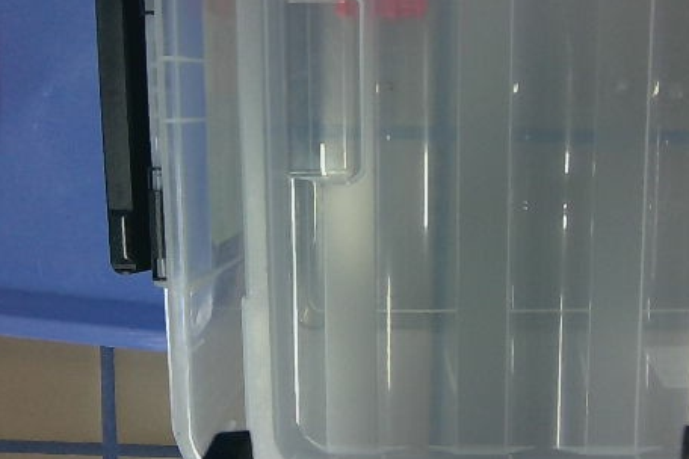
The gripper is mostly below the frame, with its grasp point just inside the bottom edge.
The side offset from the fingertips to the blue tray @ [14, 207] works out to 29.1 cm to the left.
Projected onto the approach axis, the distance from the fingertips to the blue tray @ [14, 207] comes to 33.0 cm.
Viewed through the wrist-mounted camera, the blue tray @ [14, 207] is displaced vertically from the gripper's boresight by 0.9 cm up.
